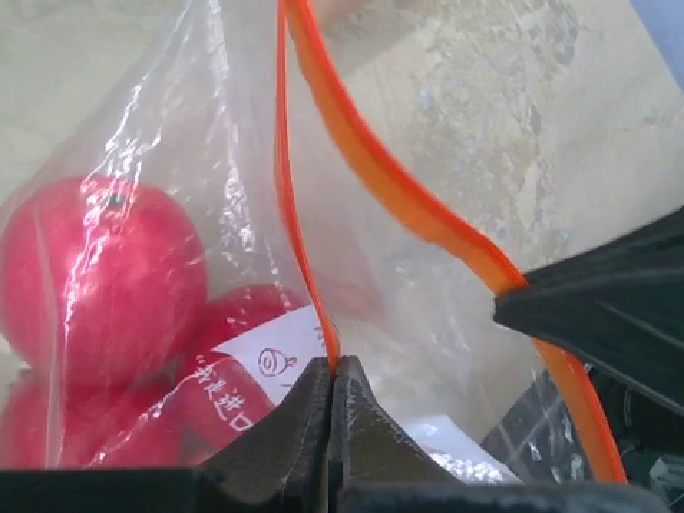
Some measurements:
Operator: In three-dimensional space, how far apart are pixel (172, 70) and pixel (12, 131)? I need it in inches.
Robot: 3.5 in
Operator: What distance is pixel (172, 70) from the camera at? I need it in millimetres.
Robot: 321 mm
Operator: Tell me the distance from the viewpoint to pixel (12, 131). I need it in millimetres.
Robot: 286 mm
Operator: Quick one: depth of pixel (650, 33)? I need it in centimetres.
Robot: 52.7 cm
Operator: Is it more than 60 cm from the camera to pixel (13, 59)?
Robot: no
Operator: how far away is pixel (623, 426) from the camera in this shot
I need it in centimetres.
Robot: 40.0 cm
